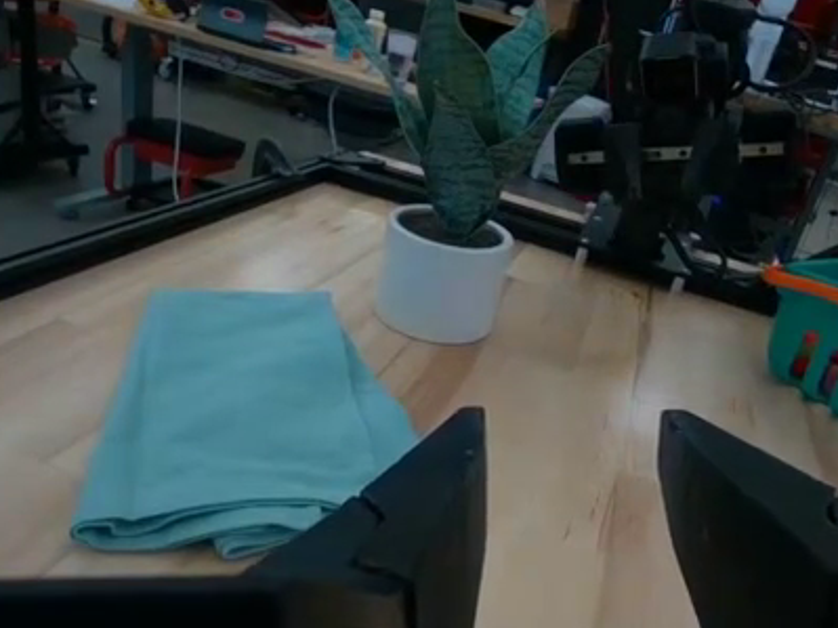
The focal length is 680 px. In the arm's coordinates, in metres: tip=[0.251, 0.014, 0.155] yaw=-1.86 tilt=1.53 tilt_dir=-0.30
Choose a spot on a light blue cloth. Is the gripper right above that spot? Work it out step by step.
Light blue cloth: pixel (259, 425)
Where the gripper would land: below the picture
Error right in the picture ≈ -0.104 m
Error up in the picture ≈ 0.206 m
Picture right, in the arm's axes = (cos(yaw), sin(yaw)) = (cos(-1.86), sin(-1.86)) = (-0.285, -0.958)
Picture up, in the arm's axes = (-sin(yaw), cos(yaw)) = (0.958, -0.285)
Move = error right * picture right + error up * picture up = -0.104 * (-0.285, -0.958) + 0.206 * (0.958, -0.285) = (0.227, 0.041) m
Target = tip + move = (0.251, 0.014) + (0.227, 0.041) = (0.478, 0.055) m
Distance to move = sqrt(0.227^2 + 0.041^2) = 0.231 m
Lined up (within 0.02 m)? 0.231 >= 0.02, so no
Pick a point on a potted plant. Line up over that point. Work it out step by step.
Potted plant: pixel (473, 131)
Where the gripper would land: below the picture
Error right in the picture ≈ -0.040 m
Error up in the picture ≈ 0.346 m
Picture right, in the arm's axes = (cos(yaw), sin(yaw)) = (cos(-1.86), sin(-1.86)) = (-0.285, -0.958)
Picture up, in the arm's axes = (-sin(yaw), cos(yaw)) = (0.958, -0.285)
Move = error right * picture right + error up * picture up = -0.040 * (-0.285, -0.958) + 0.346 * (0.958, -0.285) = (0.343, -0.060) m
Target = tip + move = (0.251, 0.014) + (0.343, -0.060) = (0.594, -0.046) m
Distance to move = sqrt(0.343^2 + (-0.060)^2) = 0.348 m
Lined up to begin with (within 0.02 m)? 0.348 >= 0.02, so no
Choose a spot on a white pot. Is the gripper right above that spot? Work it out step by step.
White pot: pixel (440, 286)
Where the gripper would land: below the picture
Error right in the picture ≈ -0.037 m
Error up in the picture ≈ 0.359 m
Picture right, in the arm's axes = (cos(yaw), sin(yaw)) = (cos(-1.86), sin(-1.86)) = (-0.285, -0.958)
Picture up, in the arm's axes = (-sin(yaw), cos(yaw)) = (0.958, -0.285)
Move = error right * picture right + error up * picture up = -0.037 * (-0.285, -0.958) + 0.359 * (0.958, -0.285) = (0.354, -0.067) m
Target = tip + move = (0.251, 0.014) + (0.354, -0.067) = (0.605, -0.053) m
Distance to move = sqrt(0.354^2 + (-0.067)^2) = 0.360 m
Lined up (within 0.02 m)? 0.360 >= 0.02, so no
